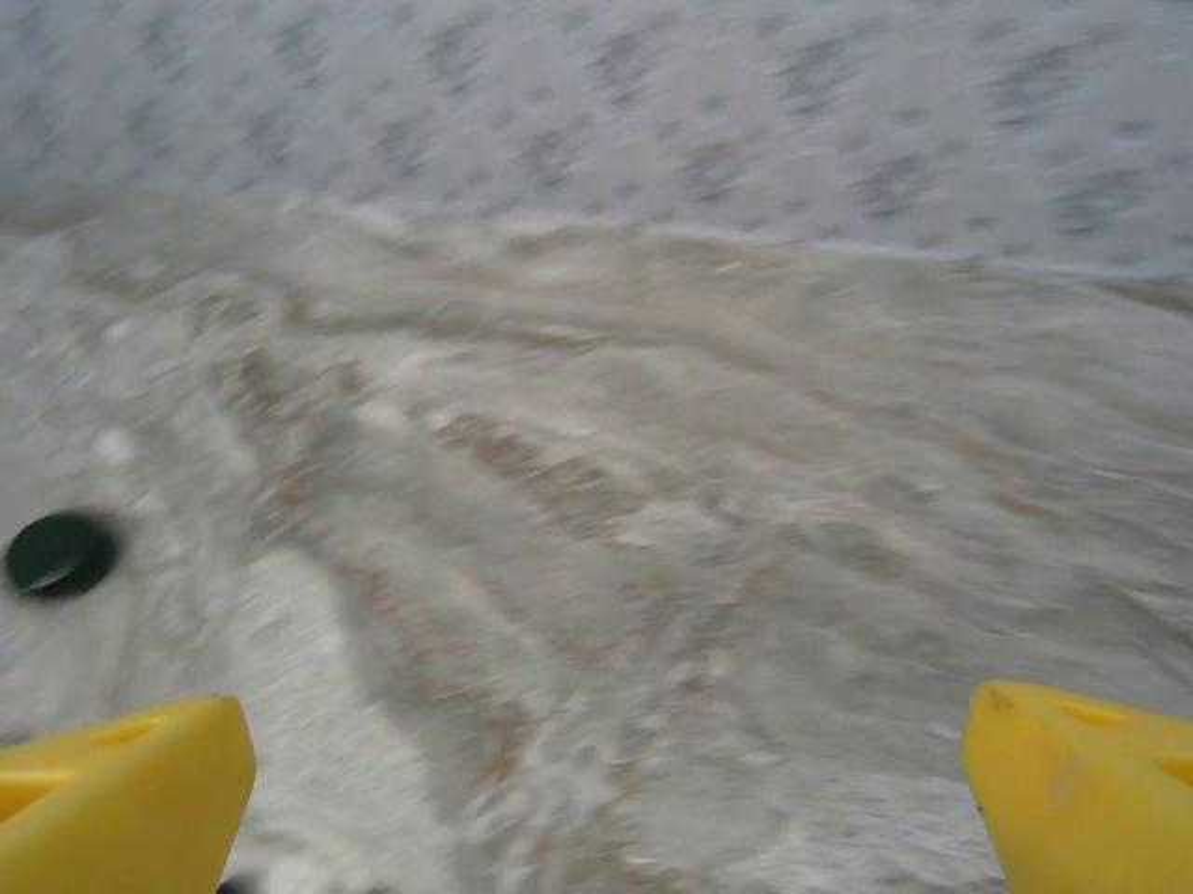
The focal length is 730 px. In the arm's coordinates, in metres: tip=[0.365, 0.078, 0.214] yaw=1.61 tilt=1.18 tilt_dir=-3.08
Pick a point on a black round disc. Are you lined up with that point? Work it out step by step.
Black round disc: pixel (68, 550)
Where the gripper would land if it went straight down: below the image
Gap right in the image ≈ -0.266 m
Gap up in the image ≈ 0.155 m
Image right, in the arm's axes = (cos(yaw), sin(yaw)) = (cos(1.61), sin(1.61)) = (-0.039, 0.999)
Image up, in the arm's axes = (-sin(yaw), cos(yaw)) = (-0.999, -0.039)
Move = gap right * image right + gap up * image up = -0.266 * (-0.039, 0.999) + 0.155 * (-0.999, -0.039) = (-0.144, -0.272) m
Target = tip + move = (0.365, 0.078) + (-0.144, -0.272) = (0.221, -0.194) m
Length of the move = sqrt((-0.144)^2 + (-0.272)^2) = 0.308 m
Lined up (within 0.02 m)? 0.308 >= 0.02, so no
